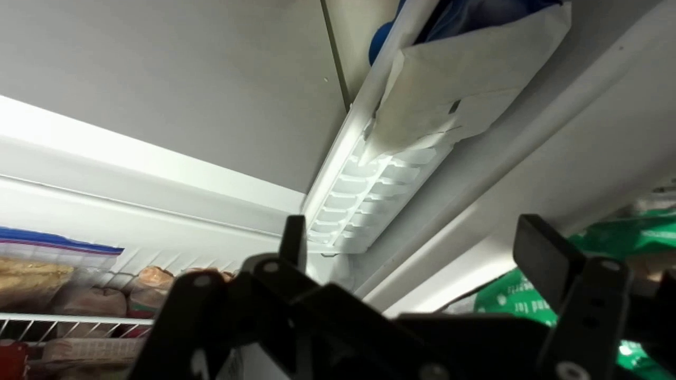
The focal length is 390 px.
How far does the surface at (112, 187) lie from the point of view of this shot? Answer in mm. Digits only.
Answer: 541
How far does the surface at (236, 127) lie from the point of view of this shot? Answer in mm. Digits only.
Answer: 650
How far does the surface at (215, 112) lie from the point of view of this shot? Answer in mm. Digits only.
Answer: 635
